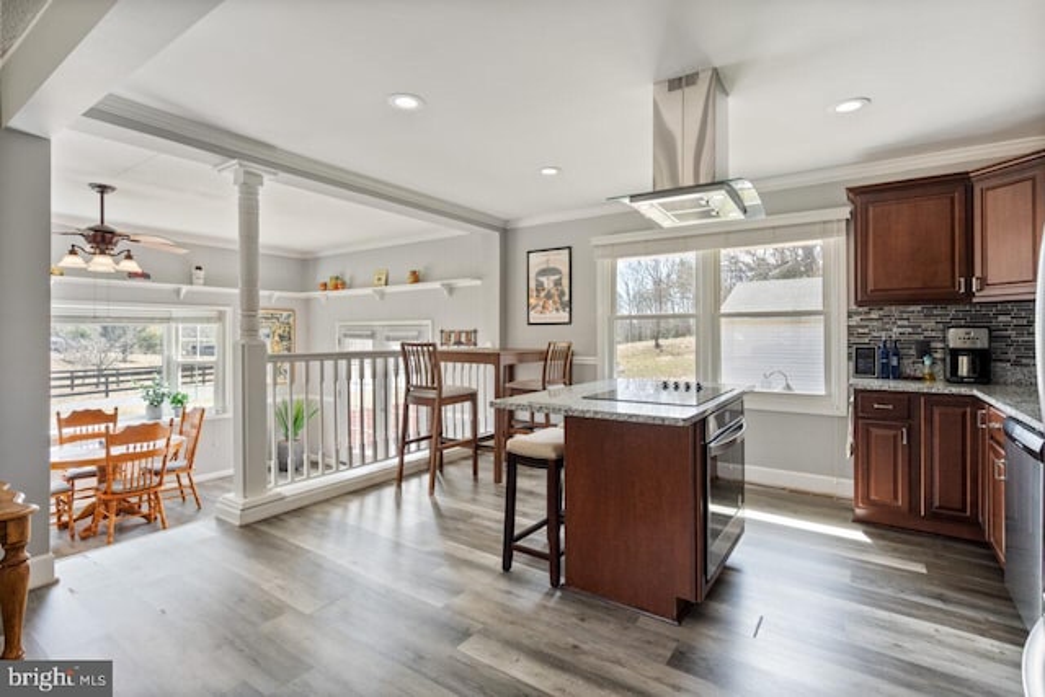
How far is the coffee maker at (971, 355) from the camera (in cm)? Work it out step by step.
Edges: (968, 326), (968, 383)
Actual size ~ 34.8 cm
Size in the image = 383 - 326 = 57 px
Focal length ~ 520 px
Distance = focal length * actual size / size in the image = 520 * 34.8 / 57 = 317.5 cm
